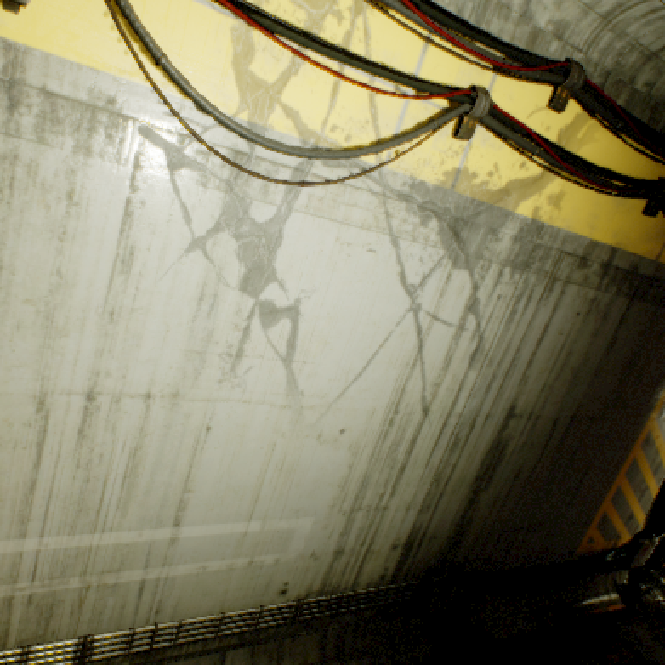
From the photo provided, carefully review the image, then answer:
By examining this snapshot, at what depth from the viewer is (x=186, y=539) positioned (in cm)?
467

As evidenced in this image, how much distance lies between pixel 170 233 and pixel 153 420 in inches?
57.4

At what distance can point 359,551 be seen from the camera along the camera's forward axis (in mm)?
6104

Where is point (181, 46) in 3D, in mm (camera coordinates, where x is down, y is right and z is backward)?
(-1714, -918, -3173)

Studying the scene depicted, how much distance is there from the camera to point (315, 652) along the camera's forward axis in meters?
6.26

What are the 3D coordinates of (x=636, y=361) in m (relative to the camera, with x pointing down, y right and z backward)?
(0.38, 3.83, -7.66)

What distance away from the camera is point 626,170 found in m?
5.98

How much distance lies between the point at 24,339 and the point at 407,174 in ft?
10.2

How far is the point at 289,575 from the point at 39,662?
2434mm

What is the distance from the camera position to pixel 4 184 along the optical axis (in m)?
2.90

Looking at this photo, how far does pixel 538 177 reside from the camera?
531 centimetres

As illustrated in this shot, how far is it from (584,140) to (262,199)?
332cm

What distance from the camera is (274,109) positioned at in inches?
144

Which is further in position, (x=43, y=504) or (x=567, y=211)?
(x=567, y=211)

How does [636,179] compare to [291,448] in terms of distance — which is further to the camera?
[636,179]

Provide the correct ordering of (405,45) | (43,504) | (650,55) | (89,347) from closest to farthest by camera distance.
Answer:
(89,347)
(43,504)
(405,45)
(650,55)

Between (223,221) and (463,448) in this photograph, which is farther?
(463,448)

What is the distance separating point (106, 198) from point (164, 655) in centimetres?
439

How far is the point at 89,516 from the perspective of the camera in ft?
13.2

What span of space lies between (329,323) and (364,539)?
9.11 feet

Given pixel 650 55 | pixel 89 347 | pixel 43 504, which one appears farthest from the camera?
pixel 650 55

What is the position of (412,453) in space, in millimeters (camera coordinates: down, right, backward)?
(1275, 799, -5914)

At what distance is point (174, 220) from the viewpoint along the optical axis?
3.54 metres
